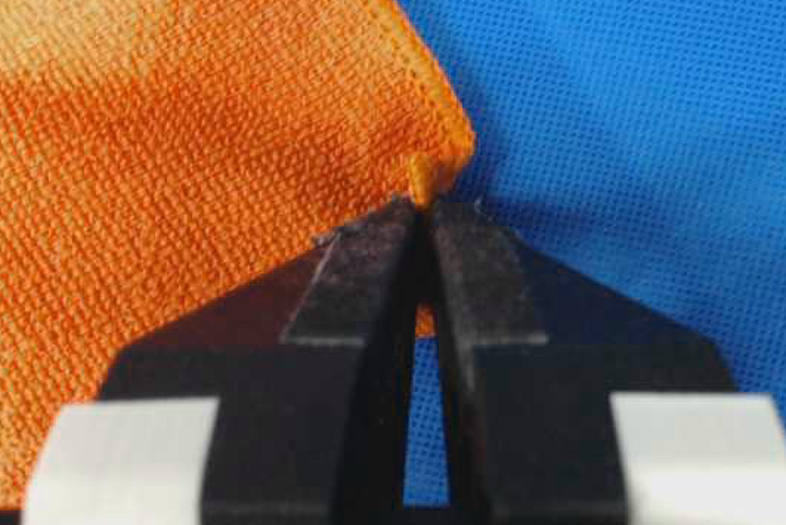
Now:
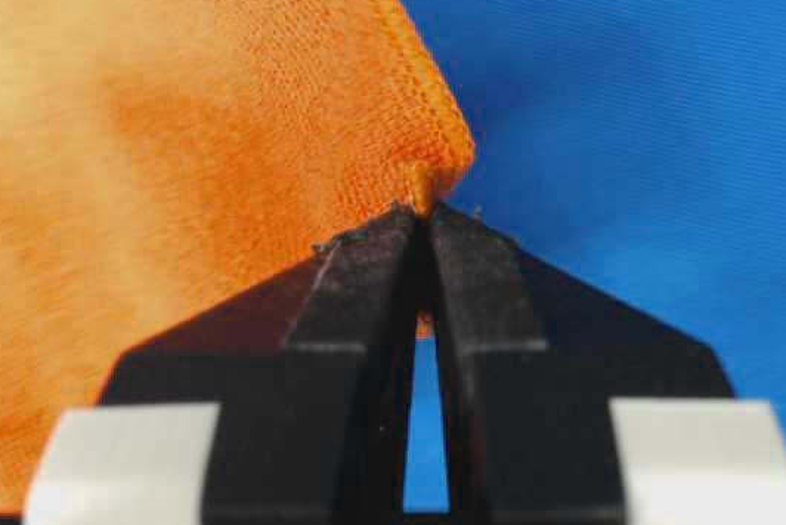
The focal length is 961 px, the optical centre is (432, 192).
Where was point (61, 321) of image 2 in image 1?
out of view
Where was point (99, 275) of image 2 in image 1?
out of view
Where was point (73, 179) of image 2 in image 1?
out of view
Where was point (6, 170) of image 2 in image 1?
out of view
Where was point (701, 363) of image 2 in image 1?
on the gripper
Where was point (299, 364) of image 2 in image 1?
on the gripper
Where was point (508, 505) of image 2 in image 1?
on the gripper
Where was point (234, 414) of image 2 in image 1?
on the gripper
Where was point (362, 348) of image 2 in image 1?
on the gripper
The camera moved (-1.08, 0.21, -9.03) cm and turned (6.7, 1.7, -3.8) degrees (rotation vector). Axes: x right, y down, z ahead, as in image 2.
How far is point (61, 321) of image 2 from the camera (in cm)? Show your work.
In image 1: out of view, so can't triangulate
Depth by eye ≈ 26.1 cm
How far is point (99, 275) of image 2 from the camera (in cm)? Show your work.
In image 1: out of view, so can't triangulate
Depth by eye ≈ 26.2 cm
